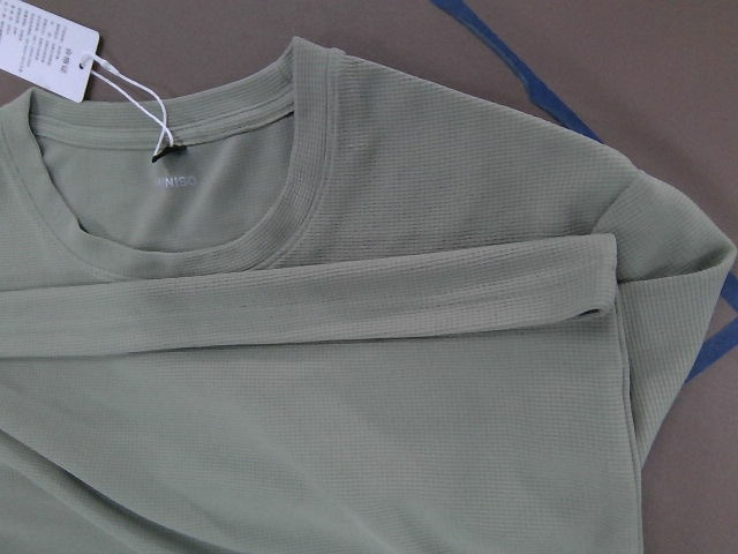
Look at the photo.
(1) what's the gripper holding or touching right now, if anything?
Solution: Nothing visible, no gripper in view
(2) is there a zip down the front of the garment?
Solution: No, there's no zip visible on the front.
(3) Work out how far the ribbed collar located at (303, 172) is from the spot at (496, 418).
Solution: Just about 0.161 metres.
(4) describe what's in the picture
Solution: A grey-green crew-neck top with a white paper tag on a string lies on a brown surface marked with blue tape, with one sleeve folded across the front.
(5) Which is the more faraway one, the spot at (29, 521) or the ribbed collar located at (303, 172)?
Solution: The spot at (29, 521), I'd say.
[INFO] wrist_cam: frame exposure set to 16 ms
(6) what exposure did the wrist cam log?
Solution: The log shows an exposure of 16 ms.
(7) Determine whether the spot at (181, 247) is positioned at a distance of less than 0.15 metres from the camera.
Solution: No
